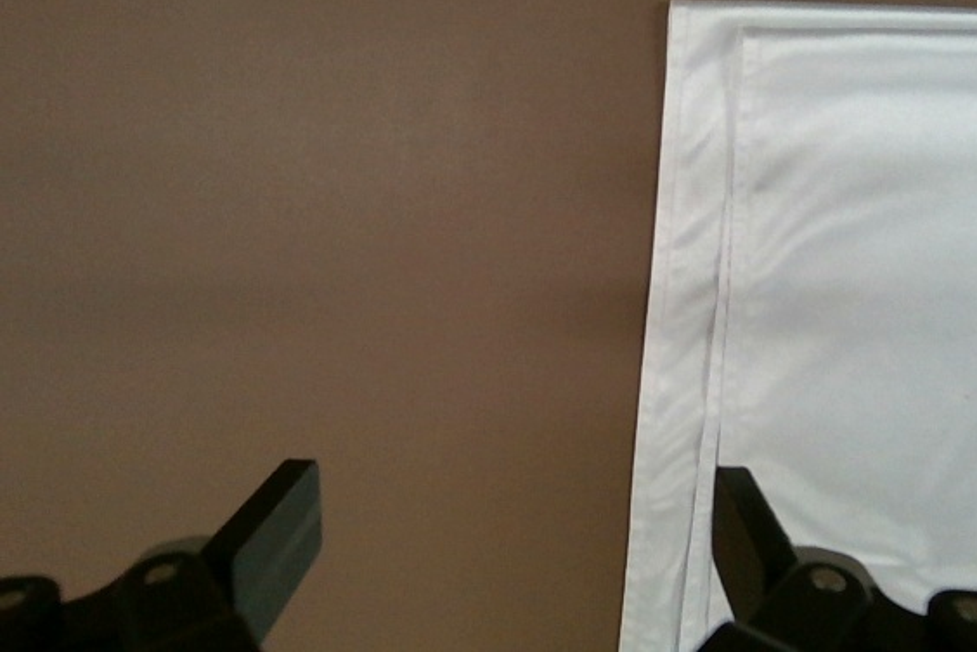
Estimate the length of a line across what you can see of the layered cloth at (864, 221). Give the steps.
Physical size ≈ 36.5 cm
Opposite edges: (864, 9), (864, 564)
Size in pixels = 564 - 9 = 555 px
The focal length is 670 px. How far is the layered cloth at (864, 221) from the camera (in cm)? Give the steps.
Distance = focal length * physical size / size in pixels = 670 * 36.5 / 555 = 44.1 cm
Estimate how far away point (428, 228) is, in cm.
43.4
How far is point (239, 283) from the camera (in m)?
0.44
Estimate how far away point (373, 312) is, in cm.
44.2
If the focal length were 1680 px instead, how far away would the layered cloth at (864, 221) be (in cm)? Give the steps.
Distance = focal length * physical size / size in pixels = 1680 * 36.5 / 555 = 110.5 cm
